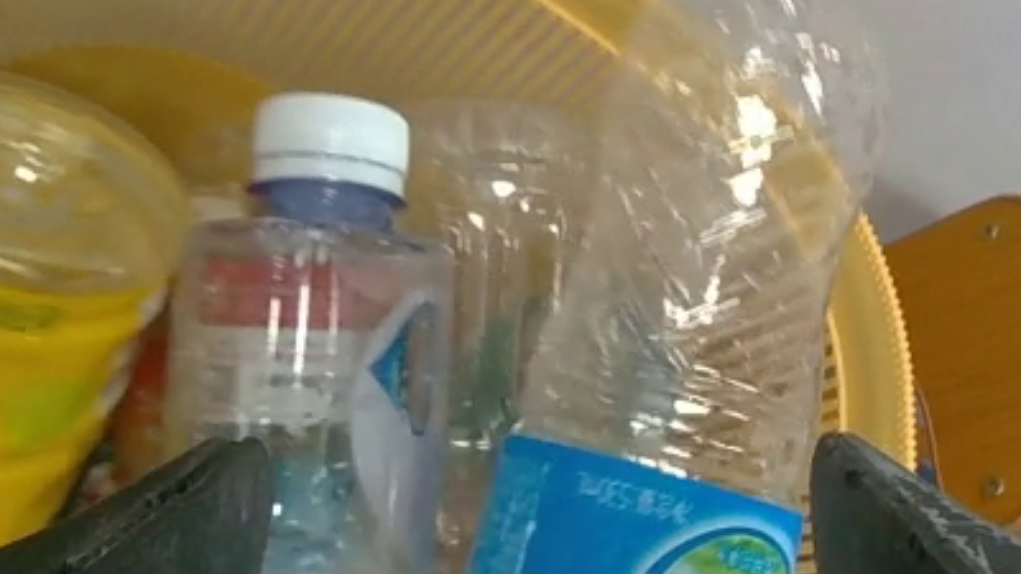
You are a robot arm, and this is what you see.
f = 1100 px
**Let me know the depth of the blue label near x=634, y=559. (Unit: meters) No need to be exact.**
0.20 metres

**Give me the range from the camera to the white cap near x=325, y=136. (Unit: meters) No need to be exact.**
0.22 metres

**What's the biggest dimension of the white cap near x=325, y=136, in meters? No need to be exact.**
0.03 metres

**Does the white cap near x=325, y=136 measure less than 0.031 metres from side to side?**
yes

